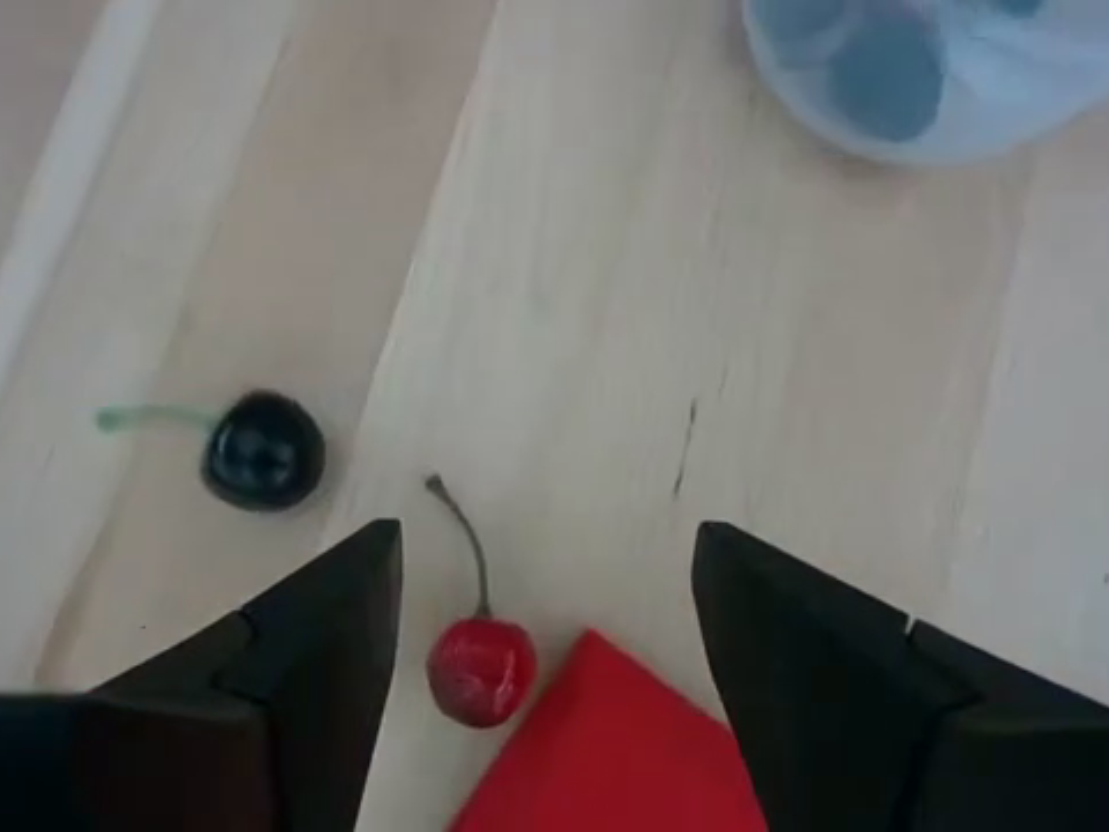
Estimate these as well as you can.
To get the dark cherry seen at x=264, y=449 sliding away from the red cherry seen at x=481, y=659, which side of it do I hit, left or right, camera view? right
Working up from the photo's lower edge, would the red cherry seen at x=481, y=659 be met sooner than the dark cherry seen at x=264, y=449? yes
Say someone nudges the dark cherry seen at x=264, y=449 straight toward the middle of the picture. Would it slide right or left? right
